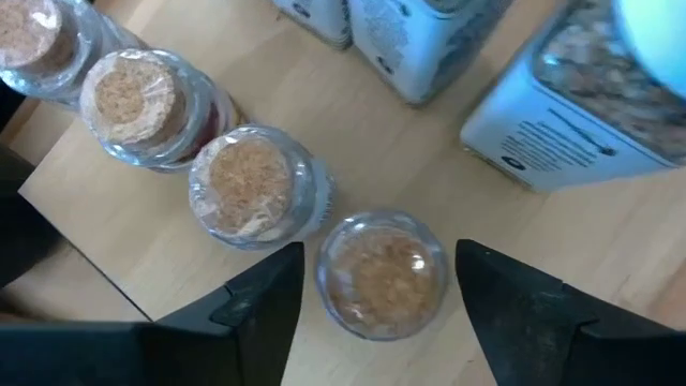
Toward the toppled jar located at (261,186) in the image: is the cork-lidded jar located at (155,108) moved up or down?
down
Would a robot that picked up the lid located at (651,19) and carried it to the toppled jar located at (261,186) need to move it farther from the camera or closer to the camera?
farther
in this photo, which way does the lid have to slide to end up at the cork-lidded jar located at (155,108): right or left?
left
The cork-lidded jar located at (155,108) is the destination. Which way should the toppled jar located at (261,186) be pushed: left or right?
left
